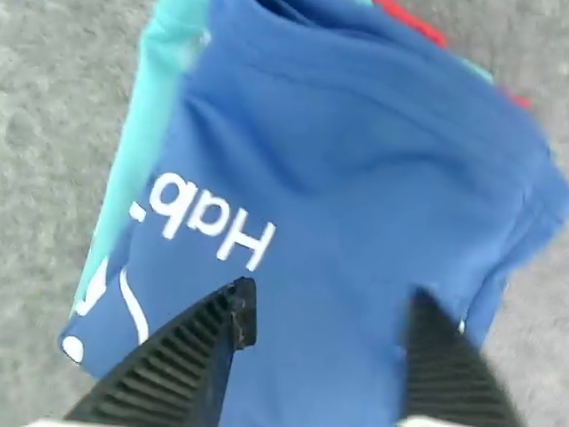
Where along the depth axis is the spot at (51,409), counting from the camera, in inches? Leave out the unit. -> 8.4
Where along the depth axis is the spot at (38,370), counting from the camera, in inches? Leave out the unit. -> 8.2
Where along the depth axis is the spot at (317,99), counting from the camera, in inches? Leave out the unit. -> 6.8
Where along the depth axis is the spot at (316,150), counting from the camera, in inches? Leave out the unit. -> 6.9
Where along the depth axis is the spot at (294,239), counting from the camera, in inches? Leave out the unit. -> 7.0
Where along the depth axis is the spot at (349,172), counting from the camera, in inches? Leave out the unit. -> 7.0
